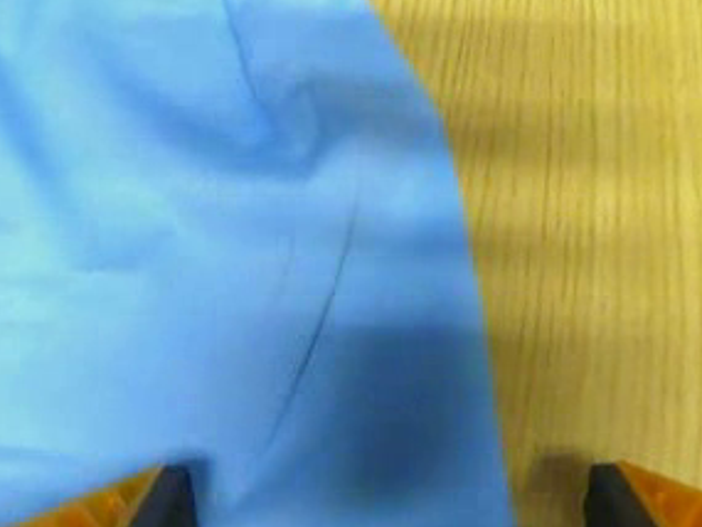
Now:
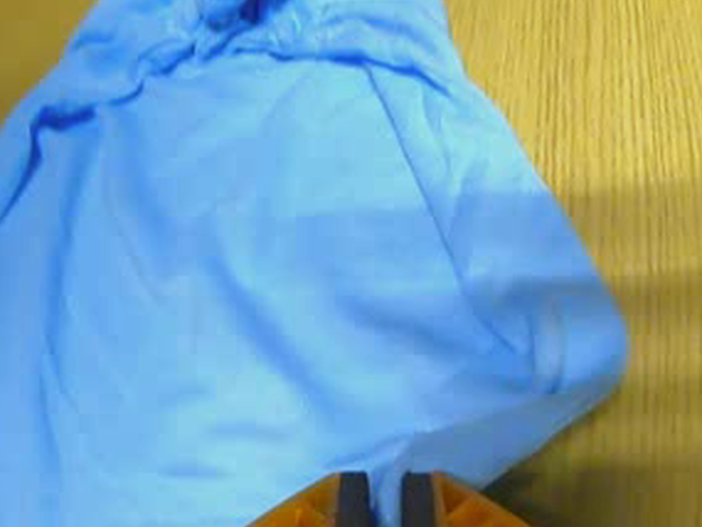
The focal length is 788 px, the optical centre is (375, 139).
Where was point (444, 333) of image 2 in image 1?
[210, 122]
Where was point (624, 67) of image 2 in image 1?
out of view
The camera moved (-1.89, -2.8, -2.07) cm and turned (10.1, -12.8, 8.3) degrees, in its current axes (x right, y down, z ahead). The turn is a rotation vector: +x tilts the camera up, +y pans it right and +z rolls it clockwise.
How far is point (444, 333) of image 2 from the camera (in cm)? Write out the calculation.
In image 1: (210, 122)
Lens distortion: too large to triangulate
Depth ≈ 21.5 cm
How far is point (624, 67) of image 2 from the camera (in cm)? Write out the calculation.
In image 1: out of view, so can't triangulate
Depth ≈ 28.0 cm
